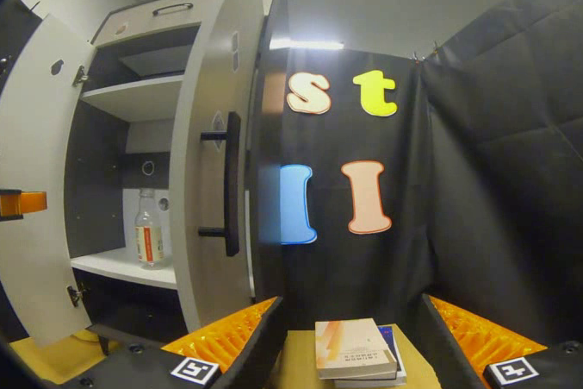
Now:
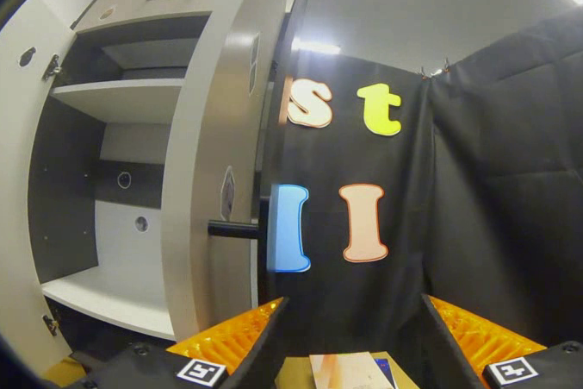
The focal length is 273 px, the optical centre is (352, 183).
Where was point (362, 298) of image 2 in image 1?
[369, 267]
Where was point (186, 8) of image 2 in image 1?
[184, 20]
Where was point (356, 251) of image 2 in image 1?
[360, 223]
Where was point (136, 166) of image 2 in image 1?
[157, 155]
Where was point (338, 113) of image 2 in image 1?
[336, 100]
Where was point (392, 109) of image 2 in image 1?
[387, 92]
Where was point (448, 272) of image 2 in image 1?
[451, 242]
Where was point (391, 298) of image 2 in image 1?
[398, 268]
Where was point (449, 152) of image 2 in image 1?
[443, 126]
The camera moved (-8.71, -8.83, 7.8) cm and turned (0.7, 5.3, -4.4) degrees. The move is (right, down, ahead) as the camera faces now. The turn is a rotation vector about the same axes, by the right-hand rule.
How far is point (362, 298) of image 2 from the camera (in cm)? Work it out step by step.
Same point in image 1: (369, 267)
Lens distortion: too large to triangulate
Depth: about 90.3 cm
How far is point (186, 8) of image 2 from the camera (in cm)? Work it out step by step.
Same point in image 1: (184, 20)
Lens distortion: too large to triangulate
Depth: about 36.7 cm
